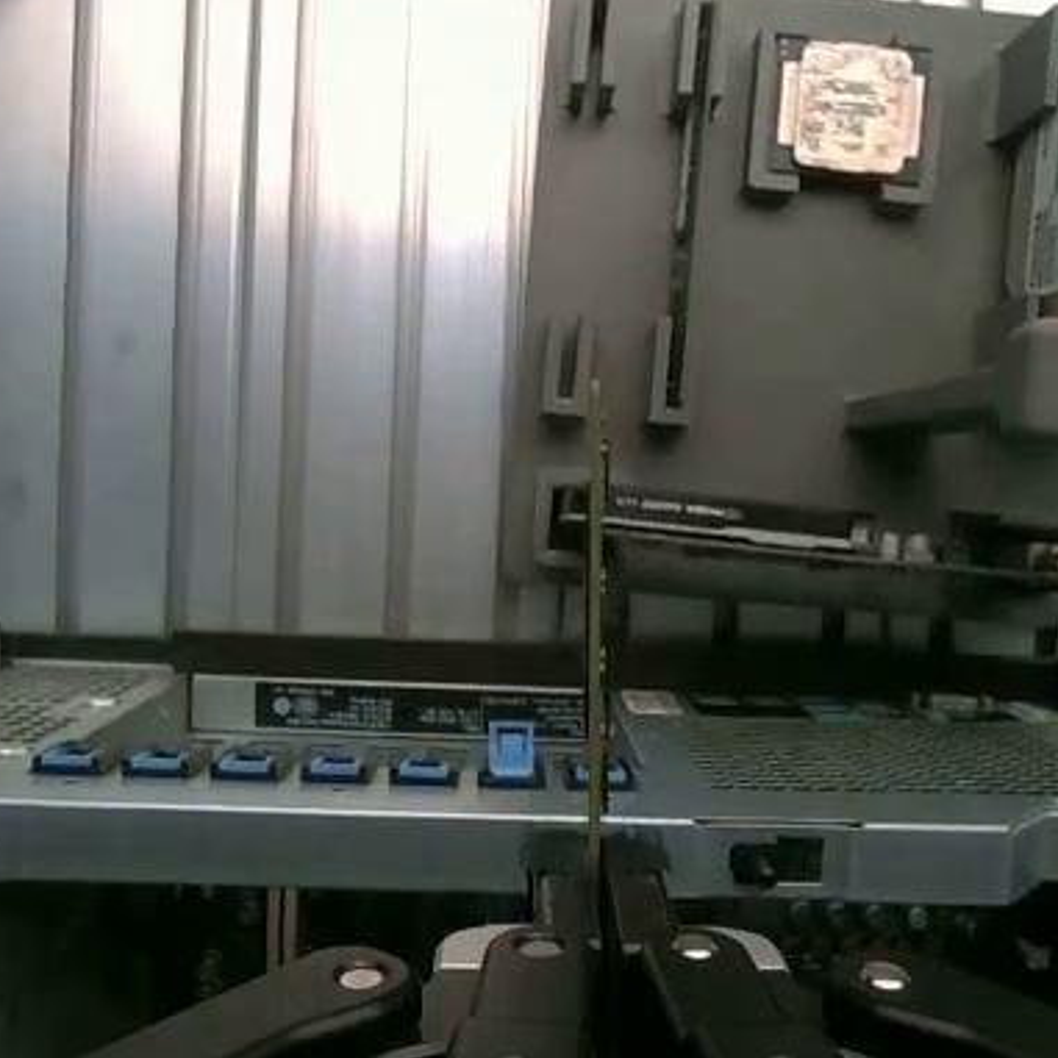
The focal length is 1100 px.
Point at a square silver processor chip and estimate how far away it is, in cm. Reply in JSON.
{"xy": [856, 104], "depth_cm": 36.7}
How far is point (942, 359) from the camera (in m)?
0.38
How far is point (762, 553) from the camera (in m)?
0.31
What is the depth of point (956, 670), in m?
0.38
